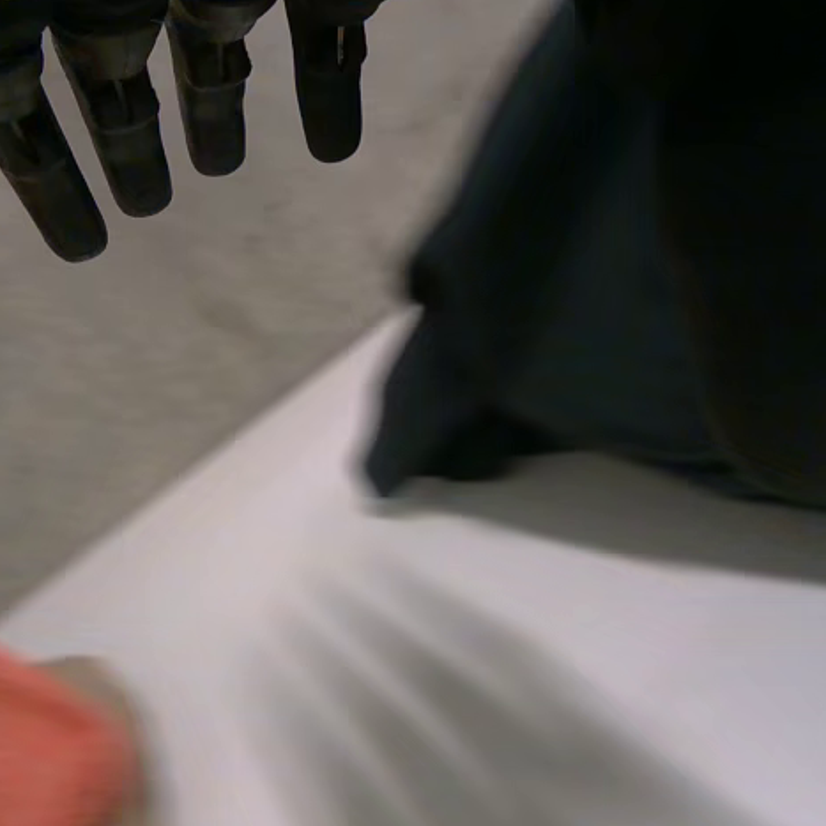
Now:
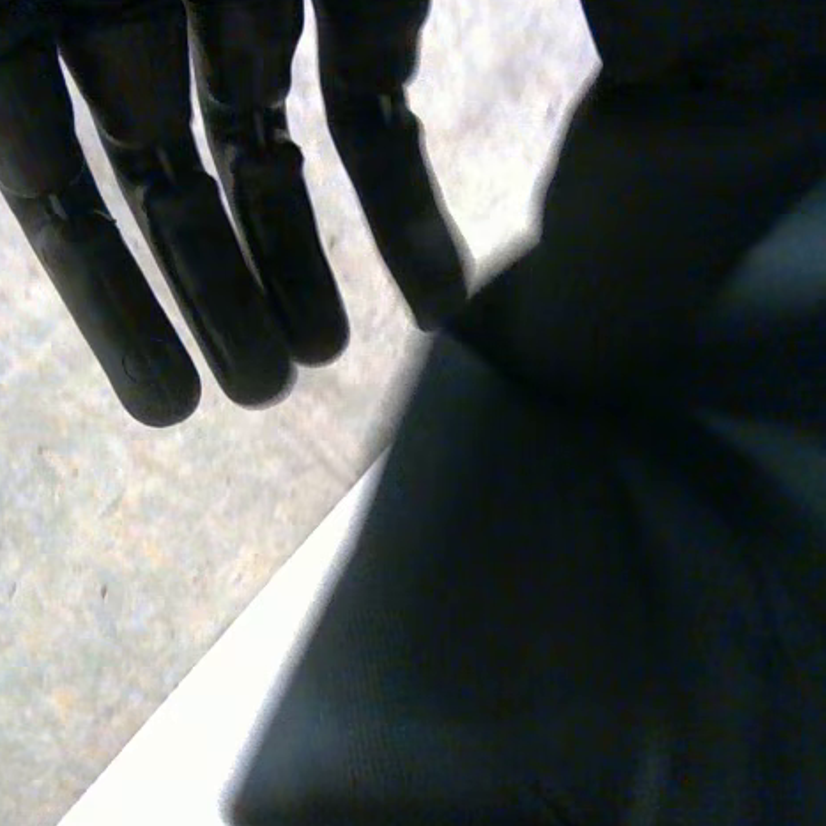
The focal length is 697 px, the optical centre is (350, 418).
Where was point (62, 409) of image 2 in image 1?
[11, 307]
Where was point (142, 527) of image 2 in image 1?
[64, 422]
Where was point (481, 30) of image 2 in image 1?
[438, 50]
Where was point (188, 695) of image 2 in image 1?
[79, 570]
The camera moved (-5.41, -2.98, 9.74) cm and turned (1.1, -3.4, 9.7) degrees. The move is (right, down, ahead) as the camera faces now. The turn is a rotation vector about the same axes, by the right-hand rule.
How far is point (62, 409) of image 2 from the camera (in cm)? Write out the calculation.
Same point in image 1: (11, 307)
Lens distortion: small
With the camera's turn undone = (11, 307) rotated by (-1.1, 3.4, -9.7) degrees = (49, 377)
Shift in y = 377 − 409 = -32 px
Pixels from centre = 377 − 418 = -41 px
Depth = (focal length × move down − pixels from centre × move ahead) ÷ shift = (697 × (-2.98) − (-41) × 9.74) ÷ (-32) = (-2077.06 − (-399.34)) ÷ (-32) = -1677.72 ÷ (-32) = 52.4 cm
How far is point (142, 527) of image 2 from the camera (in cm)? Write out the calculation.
Same point in image 1: (64, 422)
Lens distortion: small
With the camera's turn undone = (64, 422) rotated by (-1.1, 3.4, -9.7) degrees = (117, 479)
Shift in y = 479 − 527 = -48 px
Pixels from centre = 479 − 418 = 61 px
Depth = (focal length × move down − pixels from centre × move ahead) ÷ shift = (697 × (-2.98) − 61 × 9.74) ÷ (-48) = (-2077.06 − 594.14) ÷ (-48) = -2671.2 ÷ (-48) = 55.6 cm
